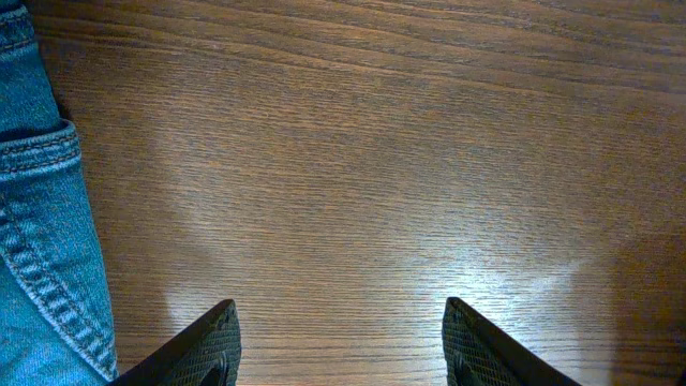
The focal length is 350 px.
- How far apart are the fingertips and the garment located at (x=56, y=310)?
1. 26 centimeters
2. 13 centimeters
3. 3 centimeters
4. 6 centimeters
- 2. 13 centimeters
